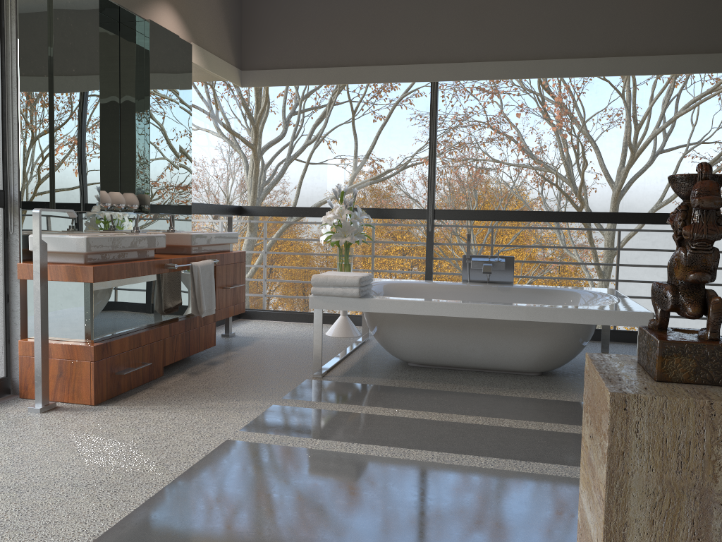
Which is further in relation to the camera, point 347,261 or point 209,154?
point 209,154

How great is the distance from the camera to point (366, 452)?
261 centimetres

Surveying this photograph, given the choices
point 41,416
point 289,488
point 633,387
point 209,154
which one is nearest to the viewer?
point 633,387

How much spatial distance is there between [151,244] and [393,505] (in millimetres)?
2292

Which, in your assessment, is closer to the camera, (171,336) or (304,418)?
(304,418)

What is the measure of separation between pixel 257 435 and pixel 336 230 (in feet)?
8.36

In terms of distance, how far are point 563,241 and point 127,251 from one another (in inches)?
707

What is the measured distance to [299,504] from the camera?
83.2 inches

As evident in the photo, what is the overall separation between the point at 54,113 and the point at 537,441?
3023 mm

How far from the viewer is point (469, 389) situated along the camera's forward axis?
363 centimetres

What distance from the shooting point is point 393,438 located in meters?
2.78

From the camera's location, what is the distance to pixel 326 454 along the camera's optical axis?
2571 millimetres

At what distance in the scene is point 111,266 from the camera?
3257mm

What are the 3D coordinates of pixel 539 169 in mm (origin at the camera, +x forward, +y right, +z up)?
(18015, 5150, 2755)

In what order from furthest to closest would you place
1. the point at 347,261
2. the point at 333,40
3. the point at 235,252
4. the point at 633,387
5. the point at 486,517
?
1. the point at 333,40
2. the point at 347,261
3. the point at 235,252
4. the point at 486,517
5. the point at 633,387

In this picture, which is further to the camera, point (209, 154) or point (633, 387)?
point (209, 154)

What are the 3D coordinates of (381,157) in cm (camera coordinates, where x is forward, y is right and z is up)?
(752, 25, 129)

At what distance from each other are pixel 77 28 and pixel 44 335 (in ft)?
5.84

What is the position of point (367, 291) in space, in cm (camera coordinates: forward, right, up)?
(388, 4, -17)

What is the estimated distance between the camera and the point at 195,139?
6978mm

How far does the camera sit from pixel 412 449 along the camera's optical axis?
2.65 metres

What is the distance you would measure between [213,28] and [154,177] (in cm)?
163

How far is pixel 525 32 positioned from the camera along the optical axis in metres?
5.22
